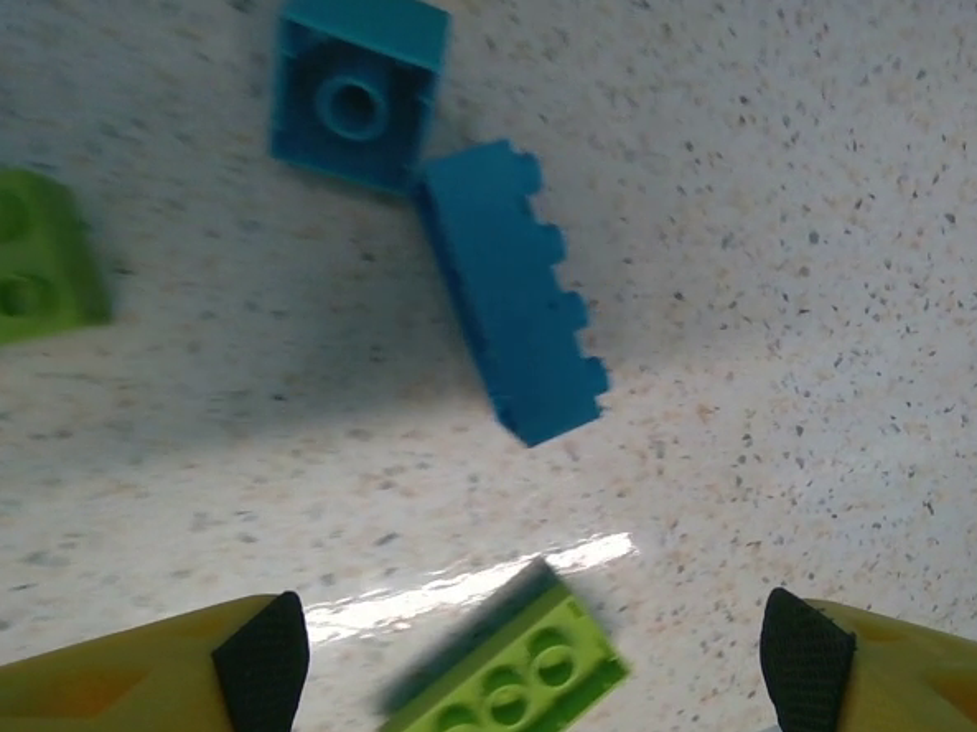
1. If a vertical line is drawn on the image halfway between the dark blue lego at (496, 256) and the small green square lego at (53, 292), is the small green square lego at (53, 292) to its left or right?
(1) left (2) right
(1)
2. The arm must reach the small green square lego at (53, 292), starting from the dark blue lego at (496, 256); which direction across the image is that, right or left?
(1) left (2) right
(1)
